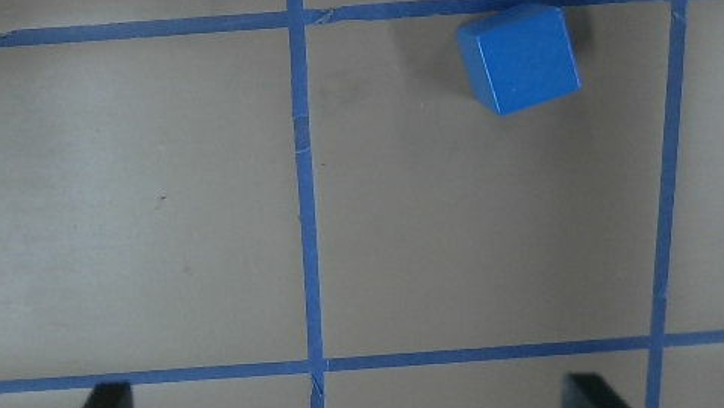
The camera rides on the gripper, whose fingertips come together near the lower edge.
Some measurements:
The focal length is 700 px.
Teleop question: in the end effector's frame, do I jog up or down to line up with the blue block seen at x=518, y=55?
up

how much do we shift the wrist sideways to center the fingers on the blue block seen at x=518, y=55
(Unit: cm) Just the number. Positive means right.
11.3

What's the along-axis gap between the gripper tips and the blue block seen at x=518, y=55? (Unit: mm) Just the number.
237

